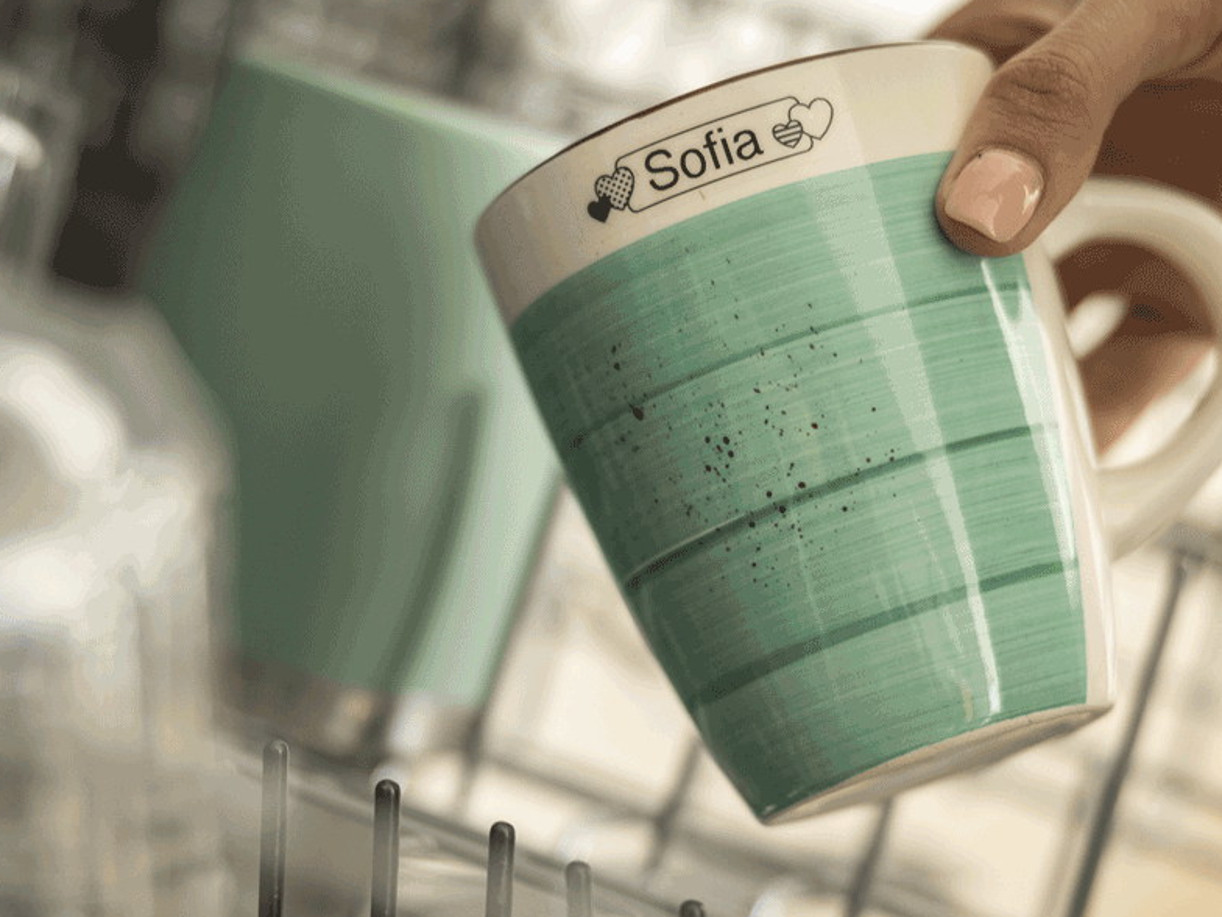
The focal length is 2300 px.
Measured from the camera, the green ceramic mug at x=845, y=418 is 31.0 cm away.
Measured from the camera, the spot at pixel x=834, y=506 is 31.0 cm away.
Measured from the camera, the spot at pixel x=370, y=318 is 44.5 cm away.
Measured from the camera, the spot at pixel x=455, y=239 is 44.6 cm away.
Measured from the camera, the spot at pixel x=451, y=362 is 44.6 cm away.
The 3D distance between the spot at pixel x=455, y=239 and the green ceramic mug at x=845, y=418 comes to 15.6 cm.
